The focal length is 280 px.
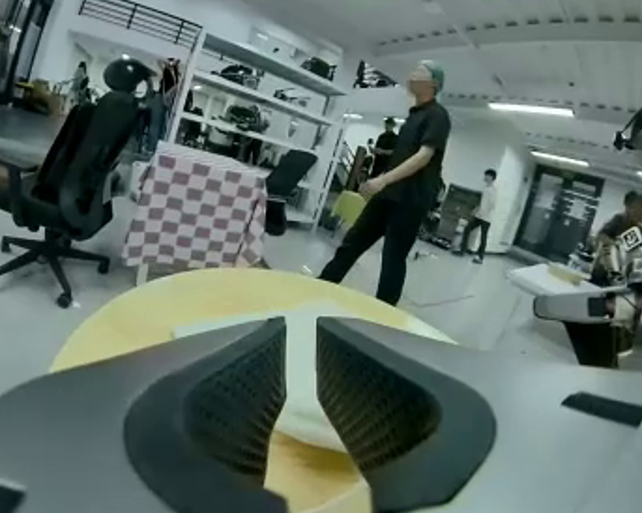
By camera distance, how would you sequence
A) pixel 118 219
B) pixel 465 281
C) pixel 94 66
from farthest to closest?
pixel 94 66
pixel 465 281
pixel 118 219

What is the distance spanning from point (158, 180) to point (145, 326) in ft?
3.855

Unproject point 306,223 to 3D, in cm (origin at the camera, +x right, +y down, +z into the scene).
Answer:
(-20.7, -45.1, 393.0)

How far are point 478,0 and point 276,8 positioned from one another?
7.916 feet

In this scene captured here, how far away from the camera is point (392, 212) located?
1.708m

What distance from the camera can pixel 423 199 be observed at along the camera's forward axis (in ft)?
5.320

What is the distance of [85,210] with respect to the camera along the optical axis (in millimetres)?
1017

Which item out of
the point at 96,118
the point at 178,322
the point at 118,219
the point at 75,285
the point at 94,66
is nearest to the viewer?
the point at 178,322

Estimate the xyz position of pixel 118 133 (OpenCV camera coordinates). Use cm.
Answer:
(-92.0, -51.4, 100.8)

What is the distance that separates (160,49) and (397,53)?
21.277ft

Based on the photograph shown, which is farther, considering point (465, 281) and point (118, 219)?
point (465, 281)

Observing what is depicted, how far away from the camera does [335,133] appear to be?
11.501ft

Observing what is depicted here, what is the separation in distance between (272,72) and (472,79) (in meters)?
3.236

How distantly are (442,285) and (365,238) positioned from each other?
1.882 m

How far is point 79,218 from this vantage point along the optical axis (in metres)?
0.981

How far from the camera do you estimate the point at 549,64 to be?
95.99 inches

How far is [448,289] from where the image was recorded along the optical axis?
3.245m

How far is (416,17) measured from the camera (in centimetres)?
250.9

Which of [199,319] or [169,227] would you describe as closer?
[199,319]

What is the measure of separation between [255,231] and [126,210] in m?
1.530

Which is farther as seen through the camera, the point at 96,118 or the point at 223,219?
the point at 223,219

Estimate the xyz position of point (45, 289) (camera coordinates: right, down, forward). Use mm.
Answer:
(-1303, 241, 1044)

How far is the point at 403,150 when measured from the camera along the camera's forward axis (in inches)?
64.29
